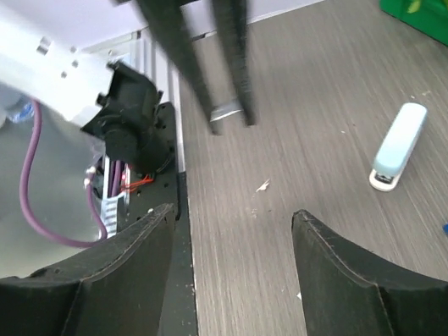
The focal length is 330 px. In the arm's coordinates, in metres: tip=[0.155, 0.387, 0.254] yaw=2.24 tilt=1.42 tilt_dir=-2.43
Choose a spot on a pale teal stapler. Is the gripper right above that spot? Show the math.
Pale teal stapler: at (400, 145)
Where the gripper would land: (287, 304)
Offset right in the picture: about 0.134 m
Offset up in the picture: about 0.145 m
Picture right, in the arm's axes = (cos(yaw), sin(yaw)) = (cos(2.24), sin(2.24)) = (-0.620, 0.784)
Picture up, in the arm's axes = (-sin(yaw), cos(yaw)) = (-0.784, -0.620)
Move = offset right * picture right + offset up * picture up = 0.134 * (-0.620, 0.784) + 0.145 * (-0.784, -0.620) = (-0.197, 0.015) m
Goal = tip + move = (0.155, 0.387) + (-0.197, 0.015) = (-0.042, 0.402) m
Distance to move = sqrt((-0.197)^2 + 0.015^2) = 0.198 m
Lined up (within 0.02 m)? 0.198 >= 0.02, so no
